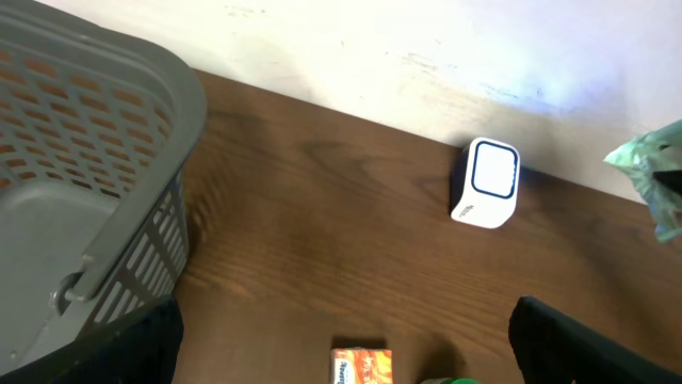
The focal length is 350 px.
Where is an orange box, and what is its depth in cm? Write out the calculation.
Location: (360, 366)
Endpoints: (333, 366), (391, 366)
Size in pixels = 391 - 333 = 58 px
Actual size ~ 7.1 cm
Depth = focal length * actual size / size in pixels = 350 * 7.1 / 58 = 42.8 cm
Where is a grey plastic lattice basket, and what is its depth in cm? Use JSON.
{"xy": [102, 102], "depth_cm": 29.7}
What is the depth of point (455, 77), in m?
0.528
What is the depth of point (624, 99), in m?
0.505
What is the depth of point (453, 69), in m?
0.518
